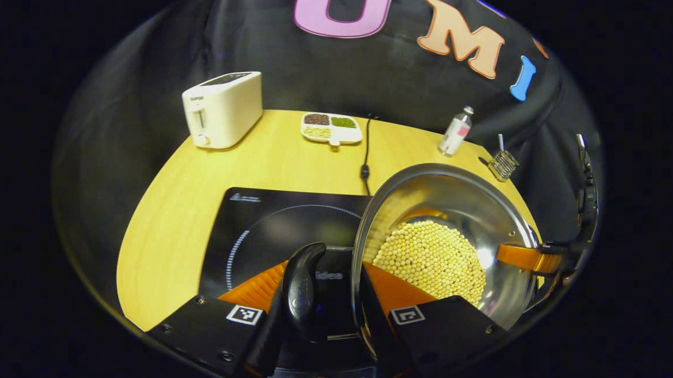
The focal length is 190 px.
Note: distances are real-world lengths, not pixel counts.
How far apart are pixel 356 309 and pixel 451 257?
0.154m

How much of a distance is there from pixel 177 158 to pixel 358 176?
43.0cm

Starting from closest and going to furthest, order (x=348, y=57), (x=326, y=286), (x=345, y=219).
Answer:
(x=326, y=286) < (x=345, y=219) < (x=348, y=57)

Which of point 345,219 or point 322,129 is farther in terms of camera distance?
point 322,129

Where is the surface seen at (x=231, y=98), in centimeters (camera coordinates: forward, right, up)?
(28.6, -20.8, 20.8)

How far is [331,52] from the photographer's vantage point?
424mm

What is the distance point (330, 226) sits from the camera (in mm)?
223

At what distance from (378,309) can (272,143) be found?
16.61 inches

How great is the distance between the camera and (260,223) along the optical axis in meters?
0.212

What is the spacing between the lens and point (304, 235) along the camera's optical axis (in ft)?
0.683

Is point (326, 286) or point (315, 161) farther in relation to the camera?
point (315, 161)

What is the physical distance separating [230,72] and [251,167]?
0.445 meters

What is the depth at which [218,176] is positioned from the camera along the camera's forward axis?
1.010ft

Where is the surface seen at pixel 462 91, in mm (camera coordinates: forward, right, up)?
(454, 457, 387)

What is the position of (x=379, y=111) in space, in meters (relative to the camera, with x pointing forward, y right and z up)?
(0.585, 0.155, 0.307)

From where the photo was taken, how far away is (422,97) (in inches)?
20.39

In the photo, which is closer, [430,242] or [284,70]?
[430,242]

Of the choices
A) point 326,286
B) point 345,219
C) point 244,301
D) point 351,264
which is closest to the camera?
point 244,301

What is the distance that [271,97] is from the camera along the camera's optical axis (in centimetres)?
56.3

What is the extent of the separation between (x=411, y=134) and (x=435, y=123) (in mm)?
147

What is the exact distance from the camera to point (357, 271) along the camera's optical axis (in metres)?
0.101

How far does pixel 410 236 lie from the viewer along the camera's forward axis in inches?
7.36

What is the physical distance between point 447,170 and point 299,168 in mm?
268
